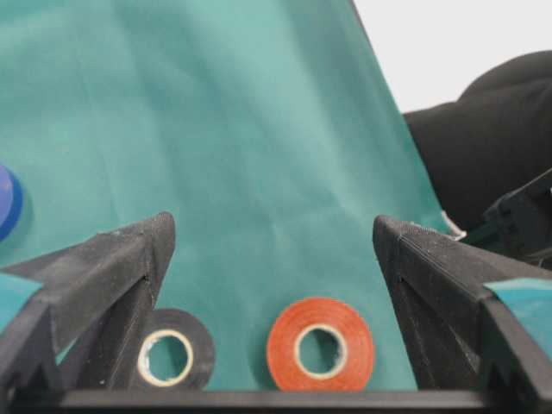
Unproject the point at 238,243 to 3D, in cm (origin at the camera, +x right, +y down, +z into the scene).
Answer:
(-2.2, 3.1, 42.0)

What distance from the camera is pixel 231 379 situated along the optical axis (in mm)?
393

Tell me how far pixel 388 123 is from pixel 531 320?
373mm

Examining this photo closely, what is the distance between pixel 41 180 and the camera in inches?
16.78

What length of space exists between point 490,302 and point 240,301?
32.4 cm

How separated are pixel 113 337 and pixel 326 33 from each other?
391 millimetres

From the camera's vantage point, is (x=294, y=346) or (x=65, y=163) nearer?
(x=294, y=346)

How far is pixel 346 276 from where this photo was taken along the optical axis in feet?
1.363

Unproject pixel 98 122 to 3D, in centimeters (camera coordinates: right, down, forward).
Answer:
(-13.5, -6.4, 44.1)

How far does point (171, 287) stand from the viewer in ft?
1.342

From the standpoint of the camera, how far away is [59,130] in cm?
43.8

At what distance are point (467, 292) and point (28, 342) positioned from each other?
0.077m

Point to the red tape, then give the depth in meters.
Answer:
(321, 344), 0.402 meters

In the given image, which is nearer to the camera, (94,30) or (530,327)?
(530,327)

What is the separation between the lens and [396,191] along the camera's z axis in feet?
1.425

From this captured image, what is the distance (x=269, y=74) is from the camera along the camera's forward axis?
18.00 inches

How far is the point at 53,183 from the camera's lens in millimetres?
426
